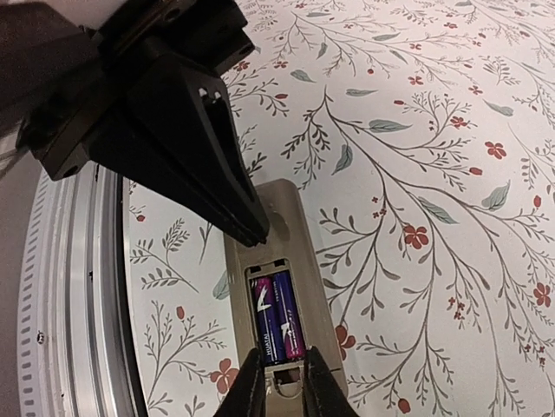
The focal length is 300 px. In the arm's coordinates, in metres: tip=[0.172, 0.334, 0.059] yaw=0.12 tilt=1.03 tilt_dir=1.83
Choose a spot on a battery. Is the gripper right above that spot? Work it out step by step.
Battery: pixel (288, 313)
Spot straight below the gripper: (307, 362)
Offset right in the image ≈ -0.004 m
Offset up in the image ≈ 0.024 m
Image right, in the arm's axes = (cos(yaw), sin(yaw)) = (cos(0.12), sin(0.12)) = (0.993, 0.120)
Image up, in the arm's axes = (-sin(yaw), cos(yaw)) = (-0.120, 0.993)
Move = offset right * image right + offset up * image up = -0.004 * (0.993, 0.120) + 0.024 * (-0.120, 0.993) = (-0.007, 0.023) m
New position = tip + move = (0.172, 0.334) + (-0.007, 0.023) = (0.165, 0.357) m
Length of the move = sqrt((-0.007)^2 + 0.023^2) = 0.024 m
Lined up (within 0.02 m)? 0.024 >= 0.02, so no
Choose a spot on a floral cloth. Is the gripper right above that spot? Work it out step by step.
Floral cloth: pixel (405, 113)
Spot straight below the gripper: (307, 362)
Offset right in the image ≈ 0.089 m
Offset up in the image ≈ 0.163 m
Image right, in the arm's axes = (cos(yaw), sin(yaw)) = (cos(0.12), sin(0.12)) = (0.993, 0.120)
Image up, in the arm's axes = (-sin(yaw), cos(yaw)) = (-0.120, 0.993)
Move = offset right * image right + offset up * image up = 0.089 * (0.993, 0.120) + 0.163 * (-0.120, 0.993) = (0.069, 0.173) m
New position = tip + move = (0.172, 0.334) + (0.069, 0.173) = (0.241, 0.507) m
Length of the move = sqrt(0.069^2 + 0.173^2) = 0.186 m
Lined up (within 0.02 m)? 0.186 >= 0.02, so no
